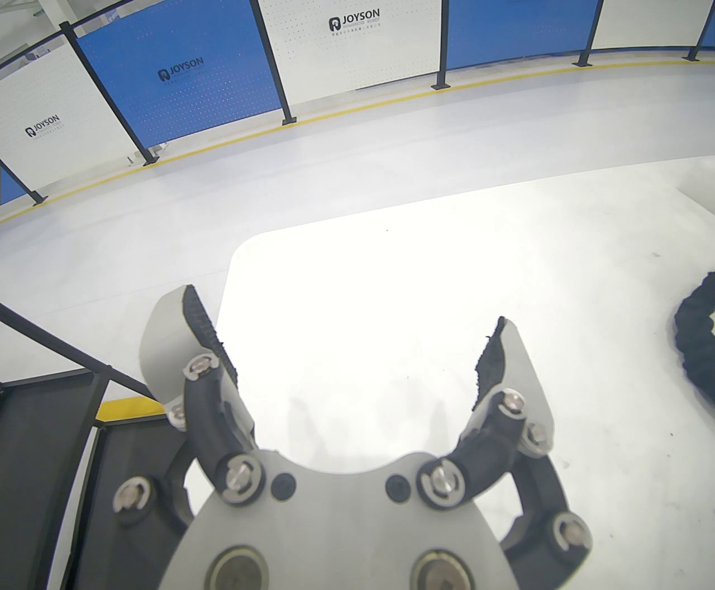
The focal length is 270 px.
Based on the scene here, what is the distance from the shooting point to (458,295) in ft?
0.951

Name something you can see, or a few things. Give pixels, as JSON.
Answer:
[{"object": "lock", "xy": [695, 334]}]

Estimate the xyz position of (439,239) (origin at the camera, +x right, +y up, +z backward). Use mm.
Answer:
(129, 79, -348)

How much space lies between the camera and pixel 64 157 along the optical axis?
224.6cm

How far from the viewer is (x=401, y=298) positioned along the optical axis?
11.82 inches

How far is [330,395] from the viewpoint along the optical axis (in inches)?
9.63

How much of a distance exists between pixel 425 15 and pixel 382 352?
2825 millimetres

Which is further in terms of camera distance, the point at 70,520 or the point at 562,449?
the point at 70,520

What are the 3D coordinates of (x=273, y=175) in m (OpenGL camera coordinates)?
(-0.476, 0.871, -1.840)

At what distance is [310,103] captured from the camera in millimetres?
2298

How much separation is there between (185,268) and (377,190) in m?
1.145

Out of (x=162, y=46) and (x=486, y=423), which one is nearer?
(x=486, y=423)

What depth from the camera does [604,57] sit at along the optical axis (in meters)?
2.250

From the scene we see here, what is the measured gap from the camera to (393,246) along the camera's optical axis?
354 millimetres

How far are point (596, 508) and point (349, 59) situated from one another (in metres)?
2.821

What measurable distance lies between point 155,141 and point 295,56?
4.682ft

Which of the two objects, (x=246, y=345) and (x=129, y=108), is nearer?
(x=246, y=345)

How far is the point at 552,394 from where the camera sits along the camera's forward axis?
0.214m
